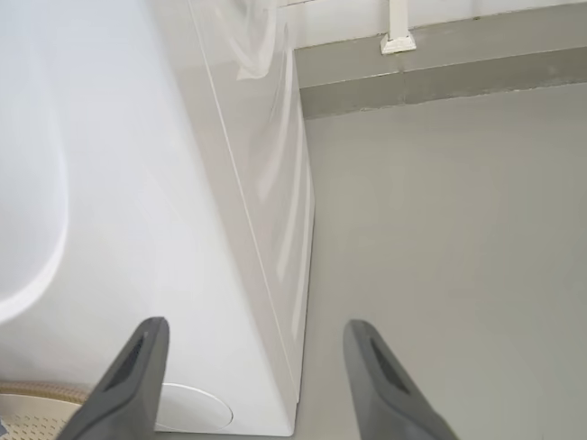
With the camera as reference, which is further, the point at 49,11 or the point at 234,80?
the point at 234,80

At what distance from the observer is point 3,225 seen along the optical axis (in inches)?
11.45

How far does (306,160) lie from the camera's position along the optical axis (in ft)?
2.104

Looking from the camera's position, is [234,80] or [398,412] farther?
[234,80]

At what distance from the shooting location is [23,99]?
0.226m

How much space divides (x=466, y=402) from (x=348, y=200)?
1.188 ft

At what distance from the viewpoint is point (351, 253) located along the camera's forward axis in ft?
2.098

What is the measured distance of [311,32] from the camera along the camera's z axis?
100.3 cm

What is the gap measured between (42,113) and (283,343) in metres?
0.277

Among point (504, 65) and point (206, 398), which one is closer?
point (206, 398)

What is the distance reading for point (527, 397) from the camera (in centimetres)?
44.6

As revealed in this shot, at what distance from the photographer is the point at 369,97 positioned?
909mm

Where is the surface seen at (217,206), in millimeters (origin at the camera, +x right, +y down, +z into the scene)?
(-43, -8, 248)

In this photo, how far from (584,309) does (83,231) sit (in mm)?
520

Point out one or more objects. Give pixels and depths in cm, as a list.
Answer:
- low grey kerb (569, 52): 84.6 cm

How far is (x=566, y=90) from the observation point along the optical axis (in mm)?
867

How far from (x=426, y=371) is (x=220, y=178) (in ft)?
1.143

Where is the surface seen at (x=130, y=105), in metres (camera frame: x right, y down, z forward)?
(-0.077, -0.055, 0.208)
